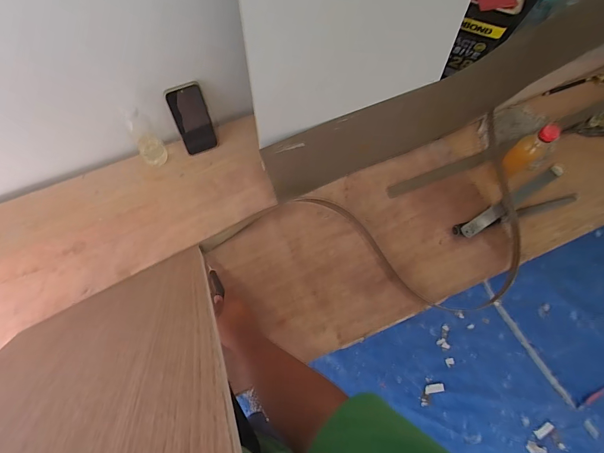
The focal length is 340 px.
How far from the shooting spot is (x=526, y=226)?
79.6cm

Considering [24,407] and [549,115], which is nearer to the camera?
[24,407]

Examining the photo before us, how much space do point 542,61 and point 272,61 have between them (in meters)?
0.767

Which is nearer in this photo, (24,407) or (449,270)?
(24,407)

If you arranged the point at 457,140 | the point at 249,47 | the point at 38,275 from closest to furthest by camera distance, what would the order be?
1. the point at 249,47
2. the point at 38,275
3. the point at 457,140

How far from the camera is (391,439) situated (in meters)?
0.256

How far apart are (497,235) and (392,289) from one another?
271 mm

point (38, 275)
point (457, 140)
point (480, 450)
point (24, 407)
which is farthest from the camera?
point (480, 450)

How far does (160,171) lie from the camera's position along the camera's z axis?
792 millimetres

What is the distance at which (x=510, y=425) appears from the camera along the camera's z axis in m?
1.188

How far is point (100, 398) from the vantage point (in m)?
0.272

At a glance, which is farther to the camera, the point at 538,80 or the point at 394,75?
the point at 538,80

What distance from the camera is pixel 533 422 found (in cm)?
118.7

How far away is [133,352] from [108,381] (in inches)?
1.51

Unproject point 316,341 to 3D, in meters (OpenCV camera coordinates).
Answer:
(0.027, 0.230, 0.690)

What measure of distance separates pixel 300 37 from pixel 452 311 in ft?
3.656

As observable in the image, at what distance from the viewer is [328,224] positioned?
775mm

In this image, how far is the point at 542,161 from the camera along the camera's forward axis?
2.804 feet

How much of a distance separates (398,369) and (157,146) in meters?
1.079

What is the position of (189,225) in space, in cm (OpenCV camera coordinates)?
(-25.7, -0.3, 75.5)

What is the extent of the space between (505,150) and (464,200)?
0.154 metres

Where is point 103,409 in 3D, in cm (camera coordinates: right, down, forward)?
(-15.6, 14.3, 25.5)

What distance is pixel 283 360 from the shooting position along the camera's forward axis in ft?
1.499
